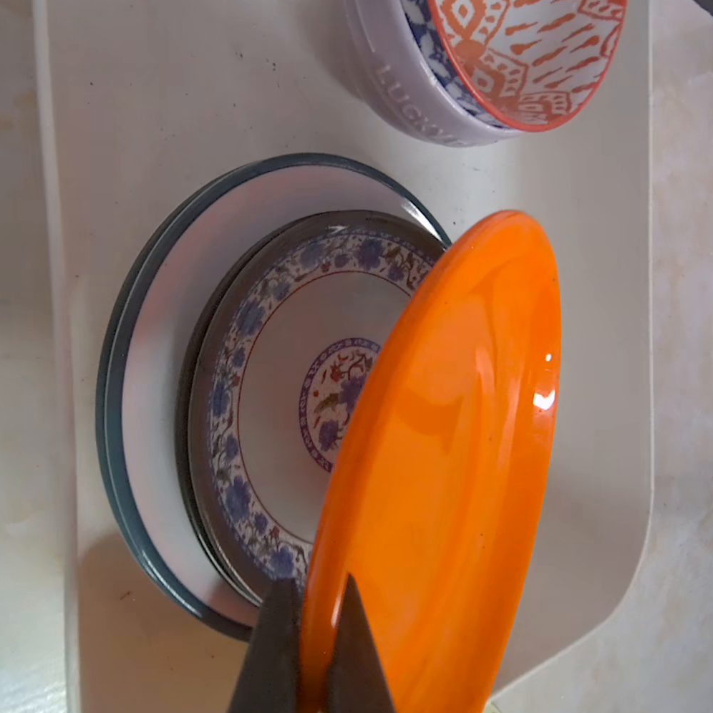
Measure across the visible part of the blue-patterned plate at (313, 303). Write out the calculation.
Real size ≈ 13.0 cm
Opposite edges: (210, 554), (355, 212)
Size in pixels = √((355 − 210)² + (554 − 212)²) = 371 px
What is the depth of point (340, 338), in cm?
19.8
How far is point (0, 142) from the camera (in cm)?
15.3
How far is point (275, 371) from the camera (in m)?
0.18
